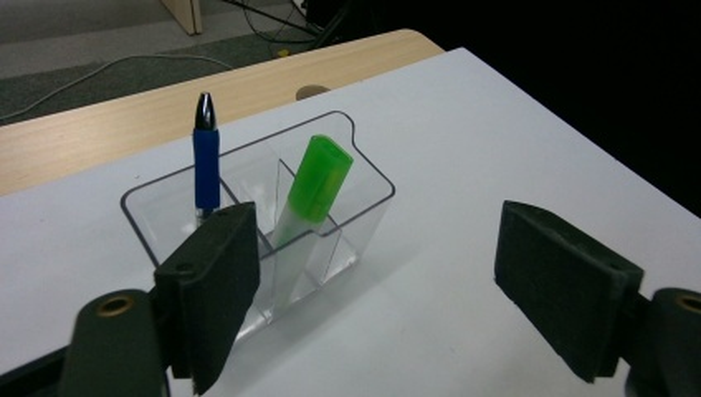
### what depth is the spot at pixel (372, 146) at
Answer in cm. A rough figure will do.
Approx. 36 cm

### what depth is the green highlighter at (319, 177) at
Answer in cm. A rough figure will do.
Approx. 18 cm

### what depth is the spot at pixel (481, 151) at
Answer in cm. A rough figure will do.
Approx. 38 cm

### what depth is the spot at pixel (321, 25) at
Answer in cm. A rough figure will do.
Approx. 151 cm

